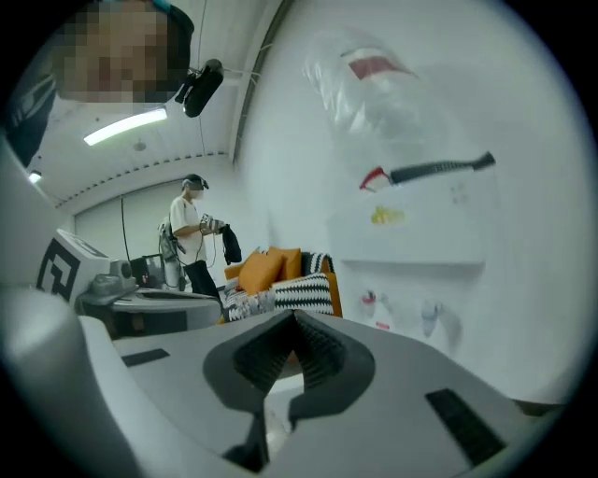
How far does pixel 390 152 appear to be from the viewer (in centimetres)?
18.5

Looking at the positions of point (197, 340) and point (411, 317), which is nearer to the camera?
point (197, 340)

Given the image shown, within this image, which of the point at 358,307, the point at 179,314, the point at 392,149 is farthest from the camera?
the point at 358,307

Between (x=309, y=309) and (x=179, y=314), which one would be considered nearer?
(x=179, y=314)

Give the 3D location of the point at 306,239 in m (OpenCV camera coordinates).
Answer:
(0.075, -0.007, 1.008)

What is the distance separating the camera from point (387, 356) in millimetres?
46

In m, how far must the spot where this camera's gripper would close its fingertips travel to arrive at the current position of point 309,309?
0.585

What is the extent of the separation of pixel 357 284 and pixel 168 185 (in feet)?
12.571

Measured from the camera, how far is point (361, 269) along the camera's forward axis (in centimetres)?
26.8

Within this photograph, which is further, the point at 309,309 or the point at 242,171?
the point at 242,171

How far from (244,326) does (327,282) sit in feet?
2.302

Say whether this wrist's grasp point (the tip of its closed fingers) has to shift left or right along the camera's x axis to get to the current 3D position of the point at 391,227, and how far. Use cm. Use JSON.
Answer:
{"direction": "right", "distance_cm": 13.7}

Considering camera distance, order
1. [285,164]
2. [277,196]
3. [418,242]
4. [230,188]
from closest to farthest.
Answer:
[418,242] → [285,164] → [277,196] → [230,188]

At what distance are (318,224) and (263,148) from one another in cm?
112.6

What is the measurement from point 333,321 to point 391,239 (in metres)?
0.148

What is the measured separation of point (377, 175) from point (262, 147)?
158.5cm

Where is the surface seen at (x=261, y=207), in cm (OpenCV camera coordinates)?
(-45.9, -42.6, 178.8)

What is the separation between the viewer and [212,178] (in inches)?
102.81

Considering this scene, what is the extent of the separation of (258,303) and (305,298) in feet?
0.702

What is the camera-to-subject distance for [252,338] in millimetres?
62

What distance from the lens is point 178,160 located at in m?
2.291

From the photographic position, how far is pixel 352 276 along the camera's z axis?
28.3cm

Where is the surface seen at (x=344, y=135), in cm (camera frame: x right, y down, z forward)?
(10.0, -21.8, 24.8)

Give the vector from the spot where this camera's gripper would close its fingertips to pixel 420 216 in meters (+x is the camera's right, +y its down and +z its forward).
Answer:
(0.155, -0.082, 0.030)

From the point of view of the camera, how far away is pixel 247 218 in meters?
2.777

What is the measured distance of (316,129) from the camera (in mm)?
673

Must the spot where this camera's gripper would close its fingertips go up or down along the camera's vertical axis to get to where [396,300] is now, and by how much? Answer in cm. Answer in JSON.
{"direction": "down", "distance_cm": 5.4}
